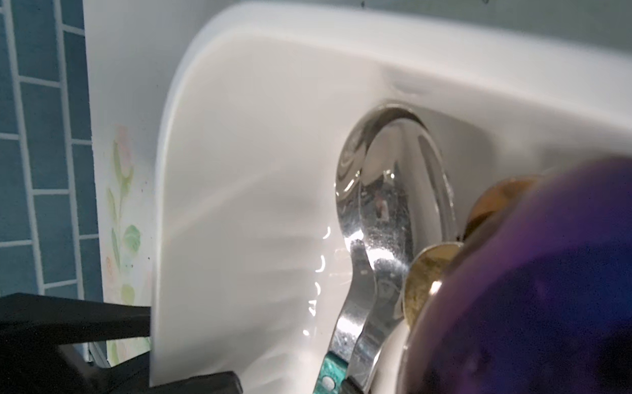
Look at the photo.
Prompt: Which is nearer to the camera, would you say: the spot at pixel (139, 191) or the spot at pixel (178, 373)? Answer in a sentence.
Response: The spot at pixel (178, 373) is nearer the lens.

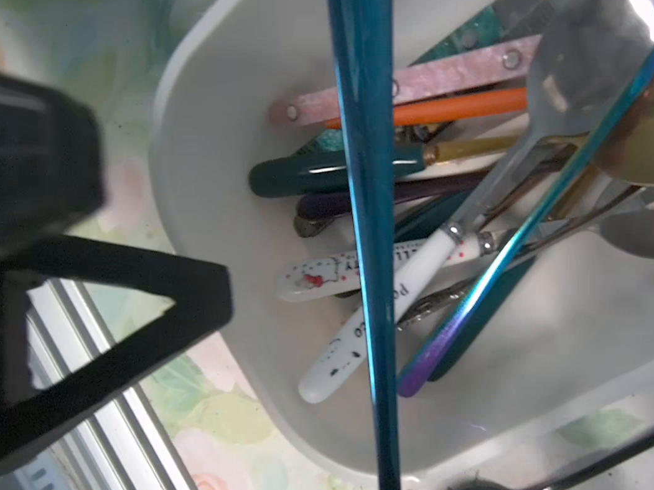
Prompt: Which is nearer to the camera, would you say: the spot at pixel (138, 73) or the spot at pixel (452, 180)? Answer in a sentence.
Response: The spot at pixel (452, 180) is nearer the lens.

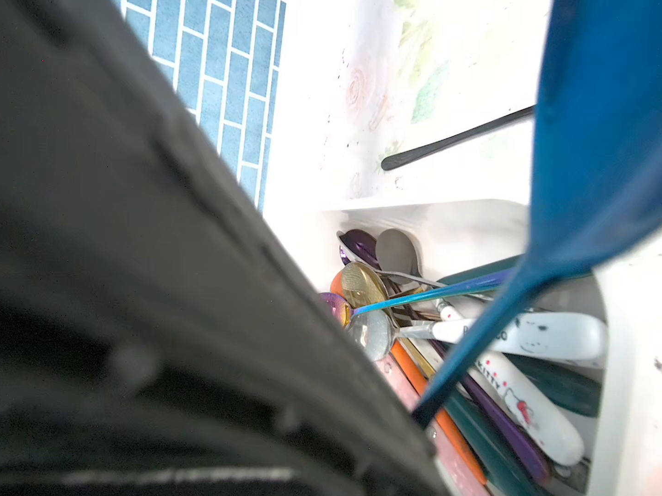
Prompt: Which is nearer to the camera, would you say: the spot at pixel (172, 62) or the spot at pixel (303, 193)? Answer in a sentence.
Response: The spot at pixel (303, 193) is nearer the lens.

